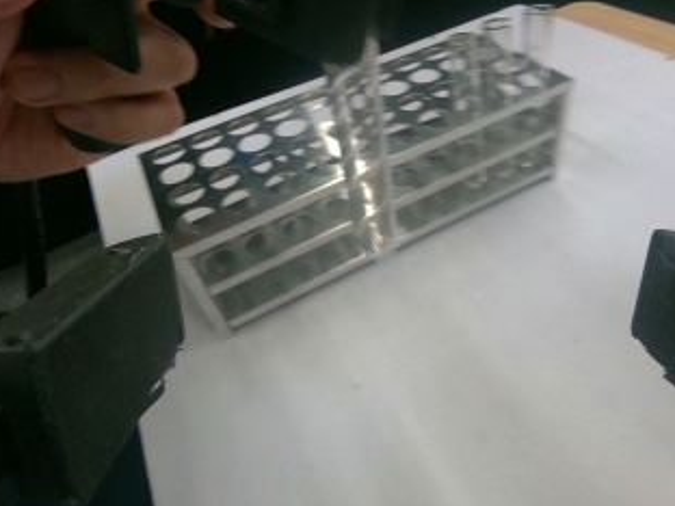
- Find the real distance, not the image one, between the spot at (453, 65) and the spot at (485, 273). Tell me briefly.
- Roughly 5.4 in in a straight line.
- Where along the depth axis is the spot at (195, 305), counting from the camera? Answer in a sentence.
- The camera is 11.7 in from the spot at (195, 305).
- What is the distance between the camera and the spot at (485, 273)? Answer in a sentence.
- I'd say 10.6 in.
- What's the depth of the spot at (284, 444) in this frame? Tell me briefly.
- Maybe 8.8 in.
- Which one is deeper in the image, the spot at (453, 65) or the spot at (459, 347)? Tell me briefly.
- The spot at (453, 65), by depth.
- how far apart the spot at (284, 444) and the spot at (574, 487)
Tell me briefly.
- Close to 5.0 in.
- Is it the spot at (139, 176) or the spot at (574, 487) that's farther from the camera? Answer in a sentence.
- The spot at (139, 176) is the more distant one.
